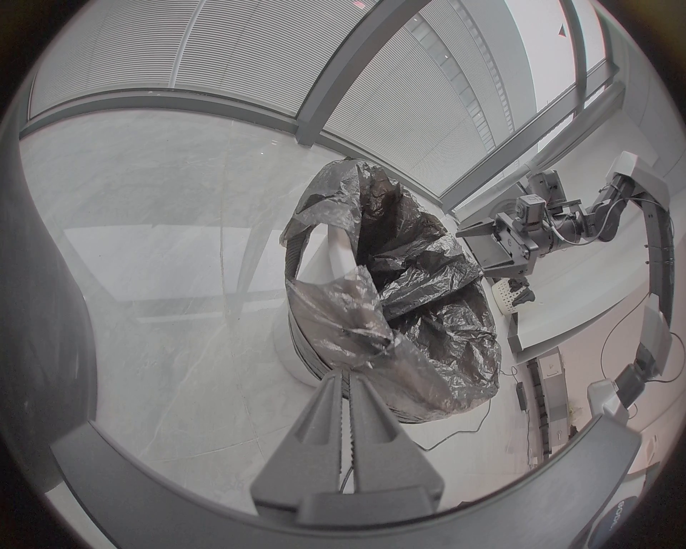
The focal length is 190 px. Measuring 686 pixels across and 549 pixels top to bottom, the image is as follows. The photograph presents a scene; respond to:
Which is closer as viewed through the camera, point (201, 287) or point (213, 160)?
point (201, 287)

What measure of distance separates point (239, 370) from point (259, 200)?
1.195ft

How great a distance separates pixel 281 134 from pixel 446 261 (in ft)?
2.575

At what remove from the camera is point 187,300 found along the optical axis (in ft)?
0.757

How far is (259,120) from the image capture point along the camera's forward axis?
22.14 inches

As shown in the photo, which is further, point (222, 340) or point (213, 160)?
point (213, 160)

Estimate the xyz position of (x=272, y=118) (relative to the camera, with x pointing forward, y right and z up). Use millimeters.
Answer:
(578, -285, 626)

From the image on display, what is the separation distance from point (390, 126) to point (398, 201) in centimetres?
96.7

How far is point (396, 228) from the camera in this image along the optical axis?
22.4 centimetres

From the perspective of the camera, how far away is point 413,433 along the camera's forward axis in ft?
1.086

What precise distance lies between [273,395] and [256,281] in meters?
0.192

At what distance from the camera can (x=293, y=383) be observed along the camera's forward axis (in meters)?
0.266

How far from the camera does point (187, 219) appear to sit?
0.279 meters

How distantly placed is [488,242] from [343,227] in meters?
1.918

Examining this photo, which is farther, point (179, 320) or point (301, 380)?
point (301, 380)

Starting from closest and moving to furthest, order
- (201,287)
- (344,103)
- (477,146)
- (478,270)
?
(478,270)
(201,287)
(344,103)
(477,146)

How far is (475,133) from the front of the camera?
93.1cm

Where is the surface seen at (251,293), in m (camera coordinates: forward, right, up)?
(0.299, -0.159, -0.032)

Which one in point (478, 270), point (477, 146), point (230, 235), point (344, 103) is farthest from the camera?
point (477, 146)

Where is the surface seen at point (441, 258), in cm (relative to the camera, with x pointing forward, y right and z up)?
(22.1, 12.6, 2.1)

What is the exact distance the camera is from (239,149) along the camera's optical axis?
44.7 cm

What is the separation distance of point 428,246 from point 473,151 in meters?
1.581

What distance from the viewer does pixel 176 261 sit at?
24.1cm
